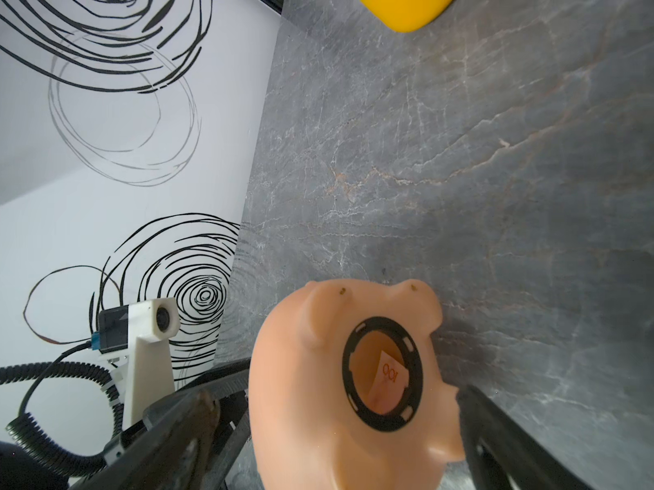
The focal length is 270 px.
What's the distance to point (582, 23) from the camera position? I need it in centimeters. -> 13 centimeters
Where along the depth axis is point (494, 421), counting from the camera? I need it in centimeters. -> 7 centimeters
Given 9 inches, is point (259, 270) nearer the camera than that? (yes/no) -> No
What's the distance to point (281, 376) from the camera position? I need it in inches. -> 5 inches
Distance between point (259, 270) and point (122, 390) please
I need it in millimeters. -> 207 millimeters
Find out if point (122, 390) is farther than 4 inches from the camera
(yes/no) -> Yes
